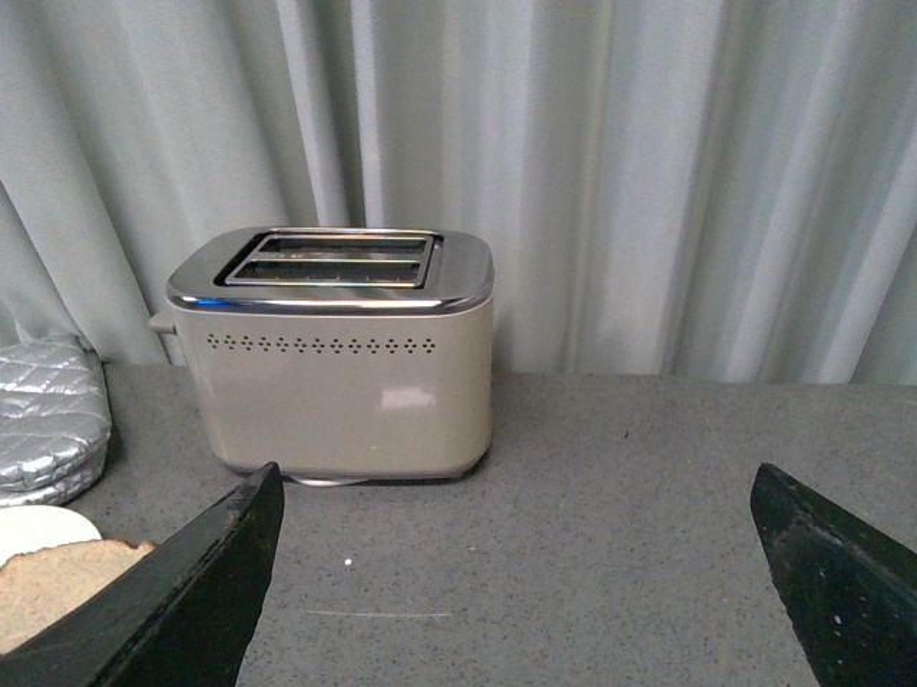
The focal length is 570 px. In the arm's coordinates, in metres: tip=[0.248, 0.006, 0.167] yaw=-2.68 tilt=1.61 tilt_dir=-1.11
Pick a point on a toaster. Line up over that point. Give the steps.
Toaster: pixel (337, 359)
Going straight down, the gripper lands: below the picture
Error right in the picture ≈ -0.104 m
Error up in the picture ≈ 0.291 m
Picture right, in the arm's axes = (cos(yaw), sin(yaw)) = (cos(-2.68), sin(-2.68)) = (-0.895, -0.445)
Picture up, in the arm's axes = (-sin(yaw), cos(yaw)) = (0.445, -0.895)
Move = error right × picture right + error up × picture up = -0.104 × (-0.895, -0.445) + 0.291 × (0.445, -0.895) = (0.223, -0.214) m
Goal = tip + move = (0.248, 0.006) + (0.223, -0.214) = (0.471, -0.208) m
Length of the move = √(0.223² + (-0.214)²) = 0.309 m
Lined up before the move (within 0.02 m)? 0.309 ≥ 0.02, so no
